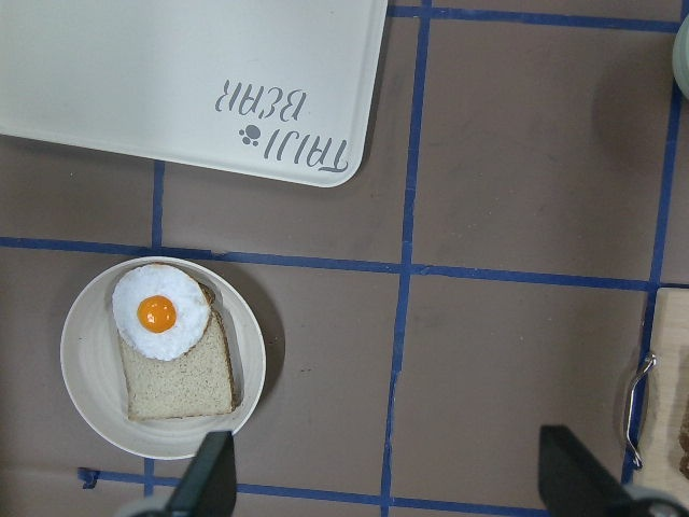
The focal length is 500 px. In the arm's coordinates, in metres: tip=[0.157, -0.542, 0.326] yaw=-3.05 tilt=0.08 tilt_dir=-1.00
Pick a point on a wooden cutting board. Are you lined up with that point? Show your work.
Wooden cutting board: at (661, 451)
Spot straight below the gripper: (373, 304)
Offset right in the image ~ 0.275 m
Offset up in the image ~ -0.146 m
Image right, in the arm's axes = (cos(yaw), sin(yaw)) = (cos(-3.05), sin(-3.05)) = (-0.996, -0.091)
Image up, in the arm's axes = (-sin(yaw), cos(yaw)) = (0.091, -0.996)
Move = offset right * image right + offset up * image up = 0.275 * (-0.996, -0.091) + (-0.146) * (0.091, -0.996) = (-0.287, 0.120) m
New position = tip + move = (0.157, -0.542) + (-0.287, 0.120) = (-0.130, -0.422) m
Length of the move = sqrt((-0.287)**2 + 0.120**2) = 0.311 m
Lined up (within 0.02 m)? 0.311 >= 0.02, so no
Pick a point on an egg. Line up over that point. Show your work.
Egg: at (162, 311)
Spot straight below the gripper: (373, 304)
Offset right in the image ~ -0.198 m
Offset up in the image ~ 0.000 m
Image right, in the arm's axes = (cos(yaw), sin(yaw)) = (cos(-3.05), sin(-3.05)) = (-0.996, -0.091)
Image up, in the arm's axes = (-sin(yaw), cos(yaw)) = (0.091, -0.996)
Move = offset right * image right + offset up * image up = -0.198 * (-0.996, -0.091) + 0.000 * (0.091, -0.996) = (0.197, 0.018) m
New position = tip + move = (0.157, -0.542) + (0.197, 0.018) = (0.354, -0.524) m
Length of the move = sqrt(0.197**2 + 0.018**2) = 0.198 m
Lined up to begin with (within 0.02 m)? 0.198 >= 0.02, so no
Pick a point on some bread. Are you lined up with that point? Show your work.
Bread: at (192, 385)
Spot straight below the gripper: (373, 304)
Offset right in the image ~ -0.179 m
Offset up in the image ~ -0.076 m
Image right, in the arm's axes = (cos(yaw), sin(yaw)) = (cos(-3.05), sin(-3.05)) = (-0.996, -0.091)
Image up, in the arm's axes = (-sin(yaw), cos(yaw)) = (0.091, -0.996)
Move = offset right * image right + offset up * image up = -0.179 * (-0.996, -0.091) + (-0.076) * (0.091, -0.996) = (0.171, 0.092) m
New position = tip + move = (0.157, -0.542) + (0.171, 0.092) = (0.328, -0.450) m
Length of the move = sqrt(0.171**2 + 0.092**2) = 0.194 m
Lined up (within 0.02 m)? 0.194 >= 0.02, so no
